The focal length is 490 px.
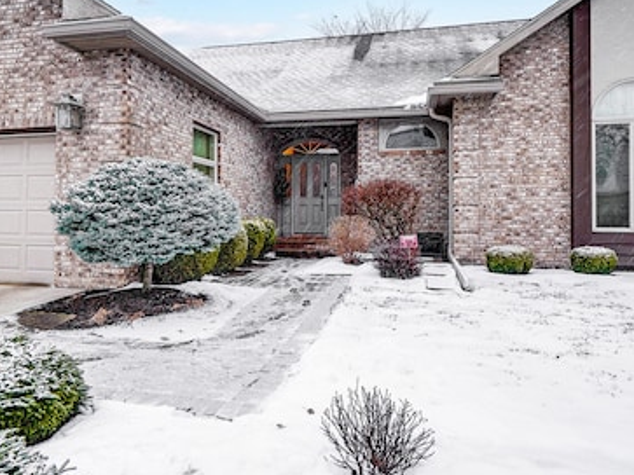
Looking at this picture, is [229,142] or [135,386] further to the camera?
[229,142]

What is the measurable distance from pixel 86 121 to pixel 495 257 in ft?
22.7

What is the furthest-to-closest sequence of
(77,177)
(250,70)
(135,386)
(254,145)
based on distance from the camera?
(250,70) > (254,145) > (77,177) > (135,386)

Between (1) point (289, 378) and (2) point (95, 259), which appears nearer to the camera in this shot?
(1) point (289, 378)

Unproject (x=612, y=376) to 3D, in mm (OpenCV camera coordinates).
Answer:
(2124, 992, 3654)

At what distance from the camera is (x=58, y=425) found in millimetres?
2632

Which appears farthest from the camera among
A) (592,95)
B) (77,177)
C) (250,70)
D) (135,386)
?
(250,70)

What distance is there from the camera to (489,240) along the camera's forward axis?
9.38 m

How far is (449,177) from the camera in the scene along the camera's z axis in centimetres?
1007

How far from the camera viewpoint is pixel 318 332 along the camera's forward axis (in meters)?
4.74

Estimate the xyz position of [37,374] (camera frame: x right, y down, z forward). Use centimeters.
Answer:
(-151, 73, 263)

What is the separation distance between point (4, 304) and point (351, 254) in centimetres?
574

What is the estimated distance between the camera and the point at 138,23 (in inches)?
243

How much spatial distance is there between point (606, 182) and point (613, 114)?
4.05ft

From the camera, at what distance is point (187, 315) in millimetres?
5490

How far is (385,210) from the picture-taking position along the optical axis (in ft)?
32.4

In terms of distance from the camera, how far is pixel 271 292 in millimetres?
6781

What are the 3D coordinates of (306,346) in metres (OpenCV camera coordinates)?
(-0.10, 0.94, 4.32)

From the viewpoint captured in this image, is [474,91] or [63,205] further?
[474,91]

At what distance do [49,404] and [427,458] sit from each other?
6.39 ft

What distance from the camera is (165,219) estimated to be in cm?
573

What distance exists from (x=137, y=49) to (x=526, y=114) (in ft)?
22.8

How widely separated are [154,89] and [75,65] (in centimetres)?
113
